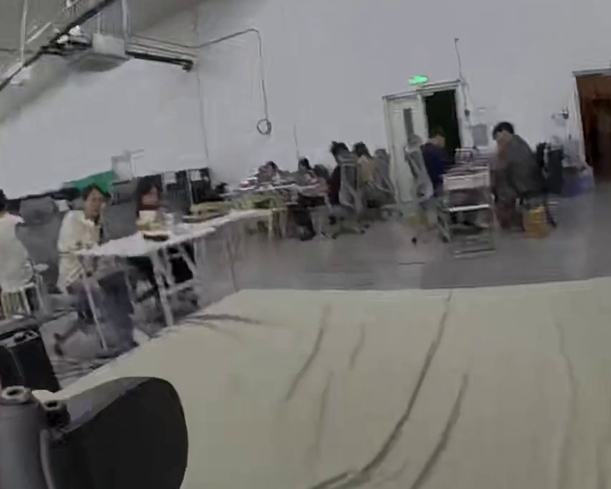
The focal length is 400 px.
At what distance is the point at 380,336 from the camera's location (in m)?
1.22

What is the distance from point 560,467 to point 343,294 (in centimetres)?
120.1

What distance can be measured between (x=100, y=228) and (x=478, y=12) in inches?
268.12

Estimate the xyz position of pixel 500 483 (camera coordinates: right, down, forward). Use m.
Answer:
(0.295, 0.416, 0.556)

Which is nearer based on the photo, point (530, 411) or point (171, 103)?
point (530, 411)

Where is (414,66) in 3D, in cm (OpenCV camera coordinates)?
(189.9, -326.5, 674.8)

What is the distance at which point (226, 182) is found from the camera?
9.38 metres

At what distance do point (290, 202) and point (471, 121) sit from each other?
3.55m

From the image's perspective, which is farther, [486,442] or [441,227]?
[441,227]

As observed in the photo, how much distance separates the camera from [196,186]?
29.993 ft

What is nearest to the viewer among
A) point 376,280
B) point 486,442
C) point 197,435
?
point 486,442

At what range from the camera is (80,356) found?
2672mm

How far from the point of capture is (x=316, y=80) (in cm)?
773.8

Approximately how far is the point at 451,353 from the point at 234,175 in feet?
28.36

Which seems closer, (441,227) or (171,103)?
(441,227)

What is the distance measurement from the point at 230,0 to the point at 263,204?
17.986 feet

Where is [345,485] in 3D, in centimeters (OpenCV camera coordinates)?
(4.8, 43.8, 66.3)

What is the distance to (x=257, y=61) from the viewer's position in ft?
27.18

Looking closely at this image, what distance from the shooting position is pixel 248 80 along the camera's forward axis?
8492 mm

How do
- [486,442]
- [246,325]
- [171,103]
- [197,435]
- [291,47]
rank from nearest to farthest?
[486,442] → [197,435] → [246,325] → [291,47] → [171,103]

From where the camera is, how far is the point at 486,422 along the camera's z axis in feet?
2.36

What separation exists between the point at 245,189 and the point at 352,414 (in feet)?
19.08

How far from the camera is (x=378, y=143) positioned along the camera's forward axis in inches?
293.64
